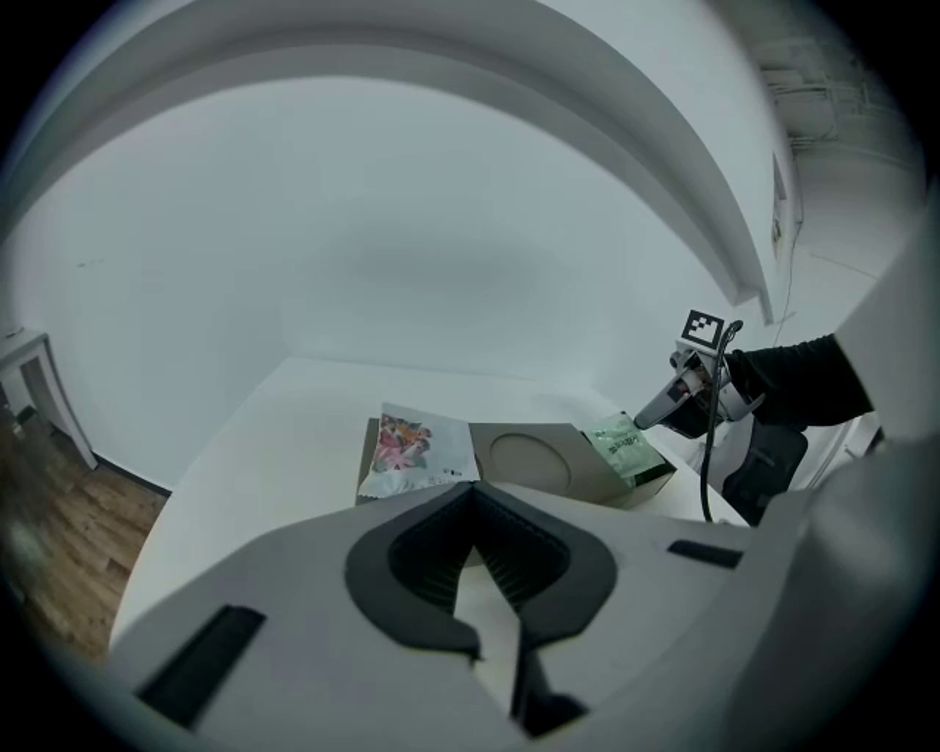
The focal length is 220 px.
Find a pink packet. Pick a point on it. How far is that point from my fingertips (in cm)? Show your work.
Where the fingertips would meet: at (486, 477), depth ≈ 11.0 cm
Pink packet: at (414, 450), depth ≈ 16.1 cm
Forward = object depth - fingertip depth = 16.1 - 11.0 = 5.1 cm
Right of the fingertips ≈ -5.0 cm
Down from the fingertips ≈ 0.3 cm
Distance = sqrt(forward^2 + right^2 + down^2) = sqrt(5.1^2 + (-5.0)^2 + 0.3^2) = 7.1 cm
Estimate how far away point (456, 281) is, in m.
0.415
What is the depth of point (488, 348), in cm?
49.9
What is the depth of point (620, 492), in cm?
17.6
